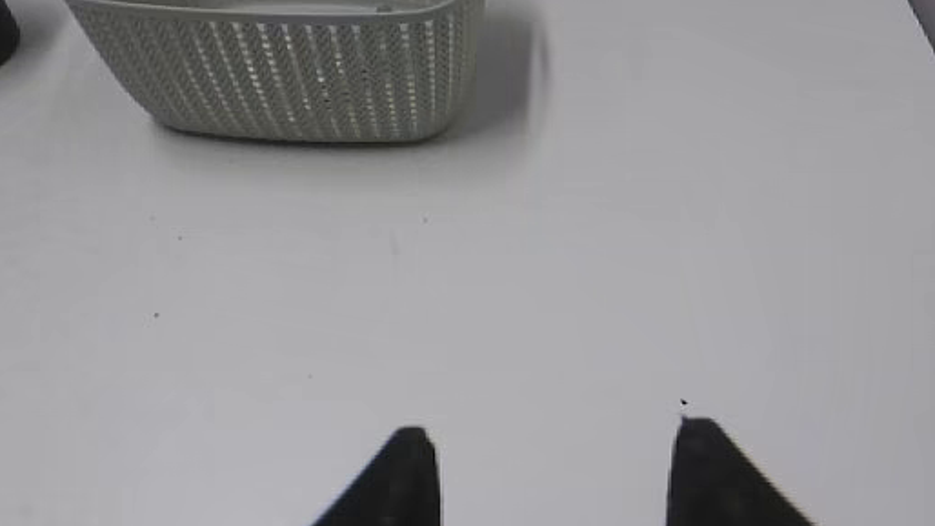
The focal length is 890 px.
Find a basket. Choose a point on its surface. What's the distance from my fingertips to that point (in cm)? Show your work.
Where the fingertips would meet: at (560, 495), depth ≈ 12.1 cm
Basket: at (250, 22), depth ≈ 41.1 cm
Ahead = object depth - fingertip depth = 41.1 - 12.1 = 29.0 cm
Right of the fingertips ≈ -14.5 cm
Down from the fingertips ≈ -15.6 cm
Total distance = sqrt(ahead^2 + right^2 + down^2) = sqrt(29.0^2 + (-14.5)^2 + (-15.6)^2) = 36.0 cm
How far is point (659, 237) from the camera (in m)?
0.446
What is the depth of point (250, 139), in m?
0.490
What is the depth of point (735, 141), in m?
0.490
